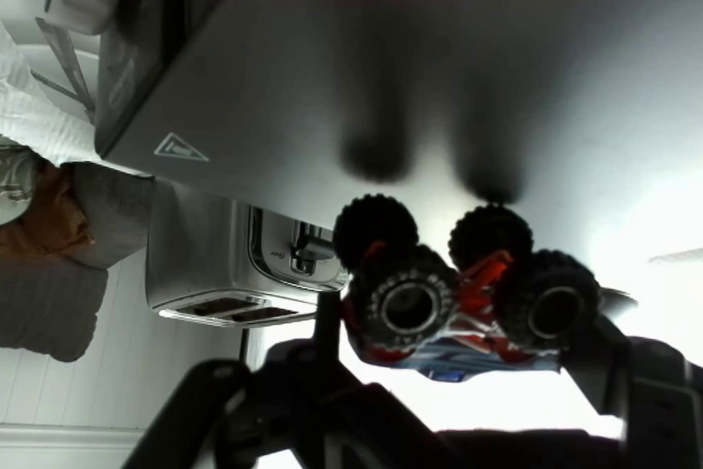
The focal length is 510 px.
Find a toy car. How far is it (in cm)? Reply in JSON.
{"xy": [474, 320], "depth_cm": 15.2}
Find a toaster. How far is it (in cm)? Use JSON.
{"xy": [241, 261], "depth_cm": 44.1}
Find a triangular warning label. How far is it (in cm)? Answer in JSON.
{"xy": [175, 148], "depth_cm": 15.4}
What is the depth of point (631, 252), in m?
0.219
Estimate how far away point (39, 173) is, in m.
1.301
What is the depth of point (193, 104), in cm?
12.9
